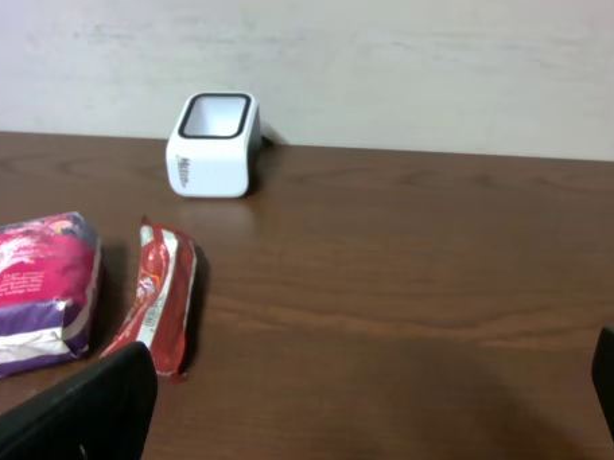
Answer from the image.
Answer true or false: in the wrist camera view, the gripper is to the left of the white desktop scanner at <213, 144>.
false
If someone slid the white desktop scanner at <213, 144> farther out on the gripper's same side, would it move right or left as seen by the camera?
left
